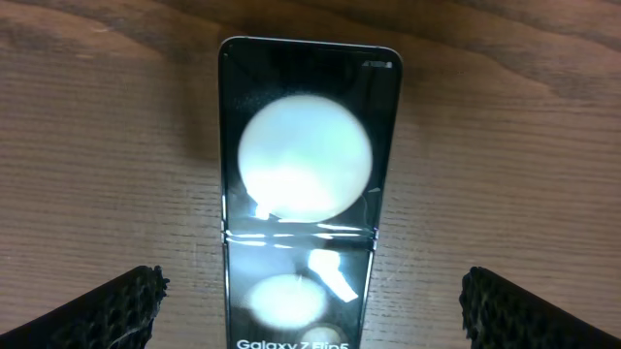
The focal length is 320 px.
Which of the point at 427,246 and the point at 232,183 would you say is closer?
the point at 232,183

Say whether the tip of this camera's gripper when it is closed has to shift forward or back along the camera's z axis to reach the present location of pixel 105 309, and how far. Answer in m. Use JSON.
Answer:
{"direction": "back", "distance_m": 0.021}

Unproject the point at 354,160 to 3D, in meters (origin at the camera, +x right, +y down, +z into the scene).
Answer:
(0.017, -0.006, 0.131)

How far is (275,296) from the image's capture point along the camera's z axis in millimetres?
154

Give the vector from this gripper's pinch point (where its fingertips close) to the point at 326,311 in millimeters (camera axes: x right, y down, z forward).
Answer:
(8, 35, 63)

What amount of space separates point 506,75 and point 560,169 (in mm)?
53

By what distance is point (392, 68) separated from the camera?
0.392 ft

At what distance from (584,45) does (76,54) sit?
8.01 inches

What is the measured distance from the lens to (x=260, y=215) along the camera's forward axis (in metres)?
0.139

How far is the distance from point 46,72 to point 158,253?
0.295 feet

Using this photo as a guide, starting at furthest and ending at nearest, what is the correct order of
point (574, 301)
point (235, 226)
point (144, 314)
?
point (574, 301) > point (235, 226) > point (144, 314)

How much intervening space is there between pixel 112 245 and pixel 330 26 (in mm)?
141

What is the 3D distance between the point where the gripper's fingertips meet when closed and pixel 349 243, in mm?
53

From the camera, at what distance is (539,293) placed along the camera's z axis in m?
0.166

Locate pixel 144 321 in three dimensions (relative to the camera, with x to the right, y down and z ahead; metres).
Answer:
(-0.049, 0.043, 0.091)

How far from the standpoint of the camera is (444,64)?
0.127 m

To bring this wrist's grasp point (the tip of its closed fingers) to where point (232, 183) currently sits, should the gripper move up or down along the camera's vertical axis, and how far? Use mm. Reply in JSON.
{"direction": "up", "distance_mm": 30}

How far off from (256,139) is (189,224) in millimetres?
56

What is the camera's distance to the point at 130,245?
0.150 meters

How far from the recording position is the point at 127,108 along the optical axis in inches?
5.11

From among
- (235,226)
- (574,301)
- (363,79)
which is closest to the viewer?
(363,79)

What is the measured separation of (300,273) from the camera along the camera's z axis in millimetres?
150

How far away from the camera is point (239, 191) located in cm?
13.4

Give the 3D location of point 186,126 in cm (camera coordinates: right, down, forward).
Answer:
(-5.3, -2.0, 13.3)

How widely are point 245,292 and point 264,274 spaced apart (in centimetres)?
1.4

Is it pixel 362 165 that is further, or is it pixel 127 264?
pixel 127 264
